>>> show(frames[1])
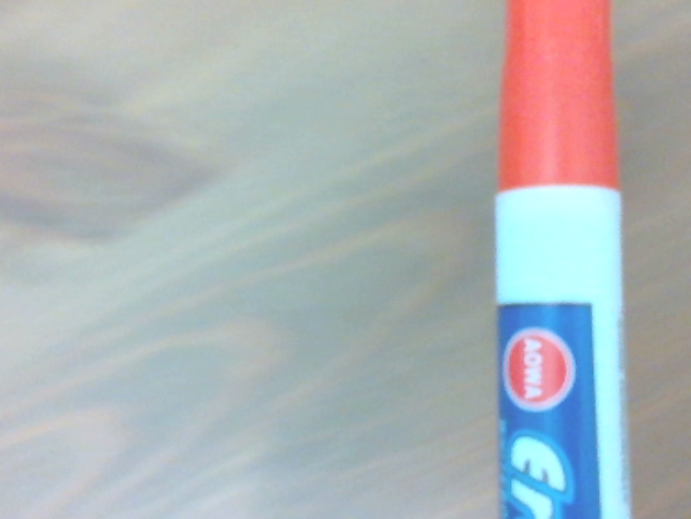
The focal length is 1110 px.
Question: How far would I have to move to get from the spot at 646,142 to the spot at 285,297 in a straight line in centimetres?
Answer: 7.2 centimetres.

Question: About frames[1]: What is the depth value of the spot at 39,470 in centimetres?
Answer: 21.8 centimetres.

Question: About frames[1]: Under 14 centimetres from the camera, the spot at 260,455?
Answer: Nope.

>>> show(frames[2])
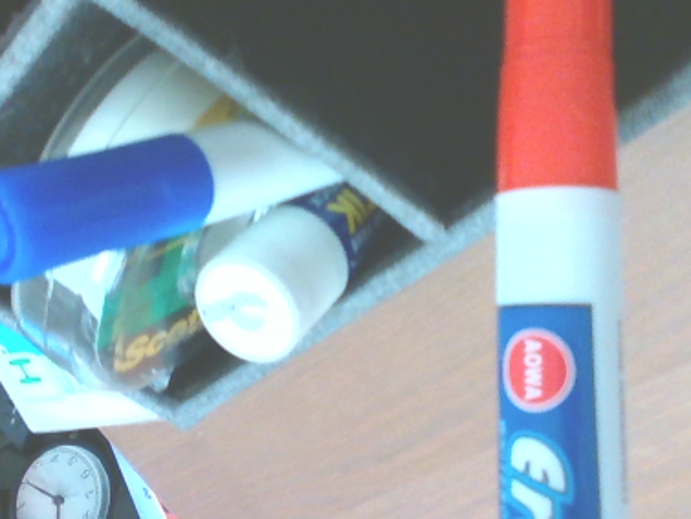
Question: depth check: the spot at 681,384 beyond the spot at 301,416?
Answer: Nope.

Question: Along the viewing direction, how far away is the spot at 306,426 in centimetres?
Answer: 30.6 centimetres.

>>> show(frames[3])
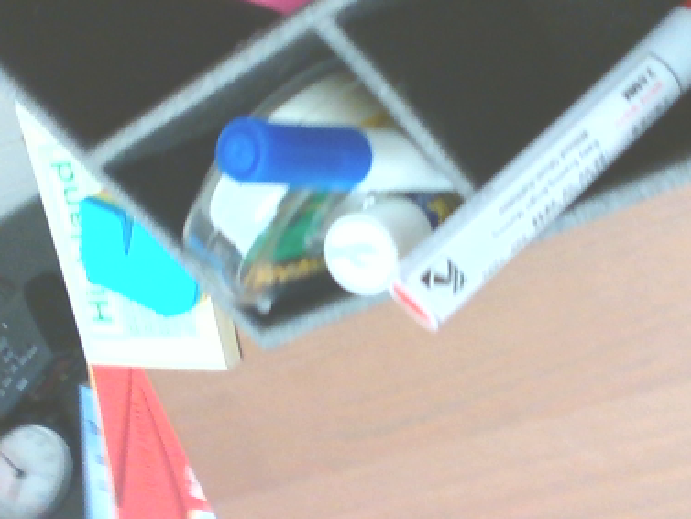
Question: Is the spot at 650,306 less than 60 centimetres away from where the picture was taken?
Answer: Yep.

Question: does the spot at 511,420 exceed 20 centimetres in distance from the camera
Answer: Yep.

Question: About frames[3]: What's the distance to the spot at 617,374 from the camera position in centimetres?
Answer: 31.7 centimetres.

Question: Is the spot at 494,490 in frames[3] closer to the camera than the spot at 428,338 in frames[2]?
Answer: Nope.

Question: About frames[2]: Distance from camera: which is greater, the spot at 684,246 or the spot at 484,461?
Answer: The spot at 484,461.

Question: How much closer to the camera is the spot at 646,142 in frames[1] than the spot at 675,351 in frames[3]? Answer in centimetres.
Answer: 10.2 centimetres.

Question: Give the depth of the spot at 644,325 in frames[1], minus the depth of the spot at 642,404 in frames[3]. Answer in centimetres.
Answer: -11.1 centimetres.

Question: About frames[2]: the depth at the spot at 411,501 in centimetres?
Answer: 30.2 centimetres.

